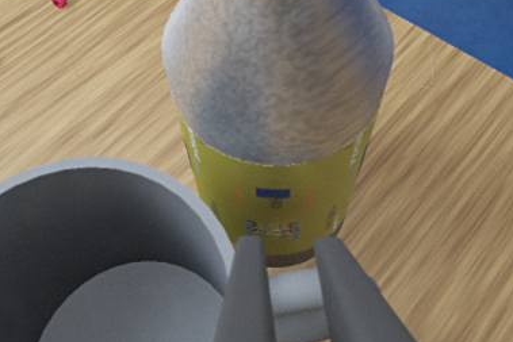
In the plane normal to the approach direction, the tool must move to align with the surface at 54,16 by one hundred five millimetres left and sixteen millimetres up.
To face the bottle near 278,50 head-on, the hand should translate one millimetre left and thirty-three millimetres up.
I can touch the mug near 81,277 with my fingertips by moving sixty-six millimetres left, sixty-one millimetres down and seventy-five millimetres forward.
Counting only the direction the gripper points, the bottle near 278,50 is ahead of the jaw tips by twenty millimetres.
